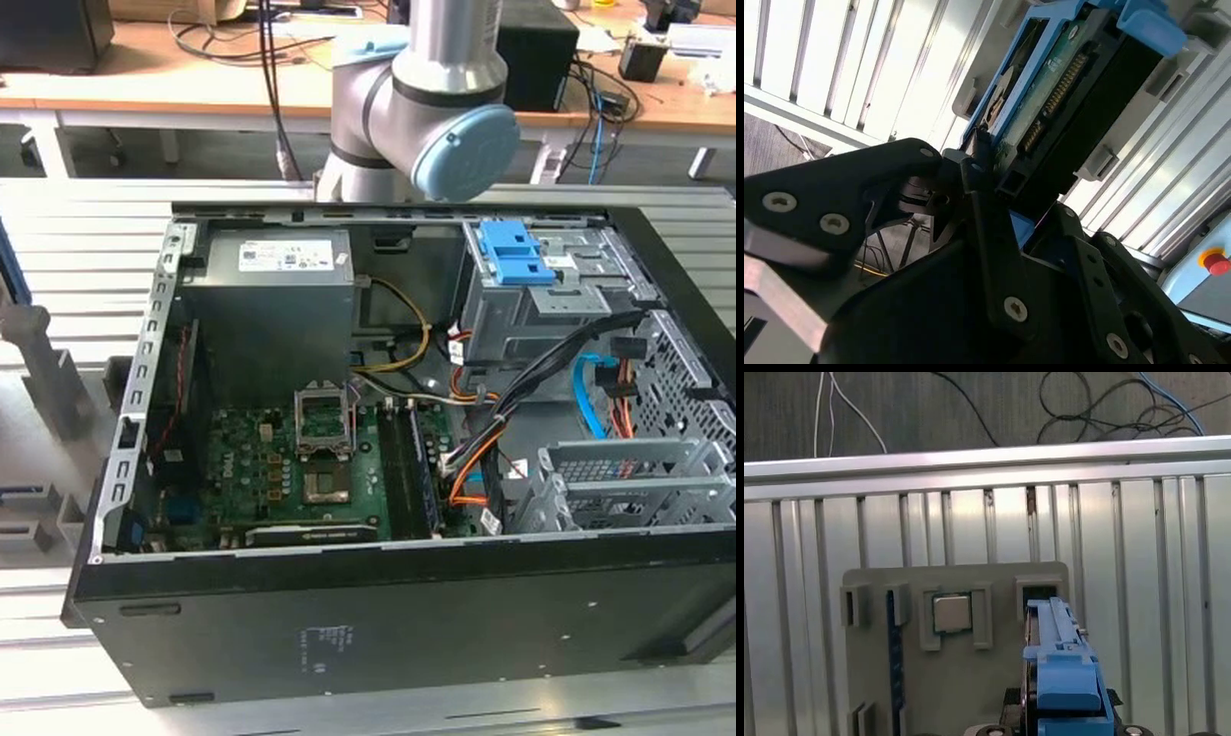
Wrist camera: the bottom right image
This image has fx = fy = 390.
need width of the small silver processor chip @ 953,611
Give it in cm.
The small silver processor chip @ 953,611: about 3.3cm.
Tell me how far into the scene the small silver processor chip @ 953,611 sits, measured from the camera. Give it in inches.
Looks like 13.8in.
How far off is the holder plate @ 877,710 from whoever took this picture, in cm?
Looks like 35.9cm.
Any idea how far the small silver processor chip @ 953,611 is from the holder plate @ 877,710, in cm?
Somewhere around 11.8cm.
